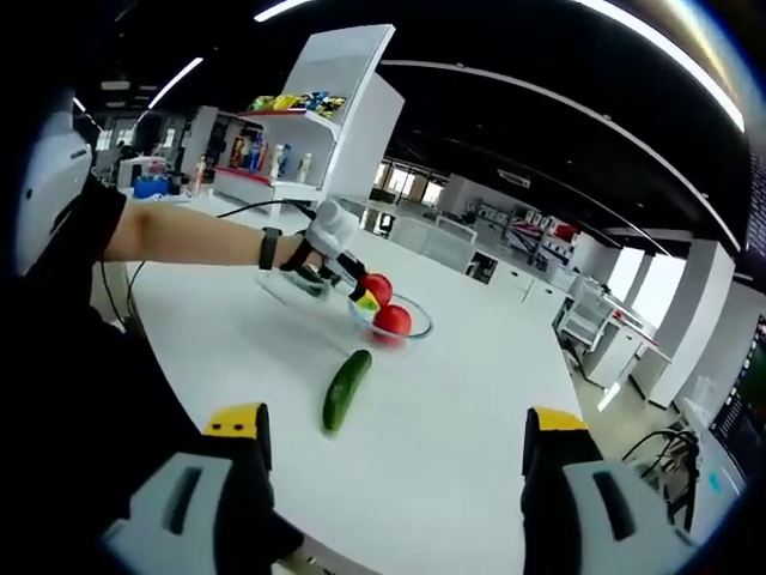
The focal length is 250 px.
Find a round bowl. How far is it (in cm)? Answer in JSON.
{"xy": [419, 316], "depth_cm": 50.7}
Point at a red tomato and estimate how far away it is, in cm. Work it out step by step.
Pixel: (376, 284)
Edges: (368, 274), (390, 299)
Apparent size = √((390 − 368)² + (299 − 274)²) = 33 px
True size ≈ 5.8 cm
Distance = focal length × true size / apparent size = 250 × 5.8 / 33 = 43.9 cm
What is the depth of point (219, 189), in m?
1.203
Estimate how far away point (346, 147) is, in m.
2.684
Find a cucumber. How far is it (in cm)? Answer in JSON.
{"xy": [347, 380], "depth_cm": 31.8}
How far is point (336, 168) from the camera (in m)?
2.726
